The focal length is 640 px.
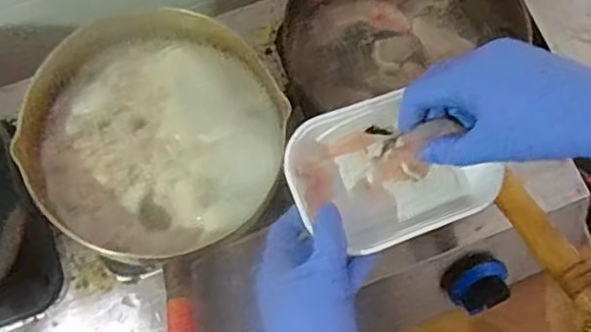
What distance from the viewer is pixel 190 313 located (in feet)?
1.507

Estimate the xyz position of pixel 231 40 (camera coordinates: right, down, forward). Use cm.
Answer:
(-5.4, -10.6, 54.6)

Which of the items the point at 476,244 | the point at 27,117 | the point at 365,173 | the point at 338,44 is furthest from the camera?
the point at 476,244

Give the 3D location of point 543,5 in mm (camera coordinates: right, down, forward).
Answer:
(310, -201, 805)

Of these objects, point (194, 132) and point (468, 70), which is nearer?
point (468, 70)

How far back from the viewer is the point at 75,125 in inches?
21.15

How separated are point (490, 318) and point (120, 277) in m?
0.376

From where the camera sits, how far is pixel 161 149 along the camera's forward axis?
1.746ft

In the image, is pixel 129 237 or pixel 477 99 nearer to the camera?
pixel 477 99

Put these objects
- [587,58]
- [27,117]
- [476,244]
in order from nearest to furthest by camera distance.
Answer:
1. [27,117]
2. [476,244]
3. [587,58]

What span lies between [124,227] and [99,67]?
0.469ft

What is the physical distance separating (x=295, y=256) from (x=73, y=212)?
22.2 cm

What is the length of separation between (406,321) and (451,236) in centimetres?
10.5

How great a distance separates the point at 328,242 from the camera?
1.270ft

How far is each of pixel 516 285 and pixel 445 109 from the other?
0.328 metres

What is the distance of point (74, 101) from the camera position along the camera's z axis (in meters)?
0.543

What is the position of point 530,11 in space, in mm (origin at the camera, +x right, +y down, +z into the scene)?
(293, -193, 802)

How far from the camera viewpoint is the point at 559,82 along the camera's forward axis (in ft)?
1.218

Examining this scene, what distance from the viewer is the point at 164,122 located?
1.772 feet

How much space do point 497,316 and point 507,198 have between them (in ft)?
0.754

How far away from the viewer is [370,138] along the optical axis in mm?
454

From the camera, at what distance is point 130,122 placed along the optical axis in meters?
0.541

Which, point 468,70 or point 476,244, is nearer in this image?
point 468,70
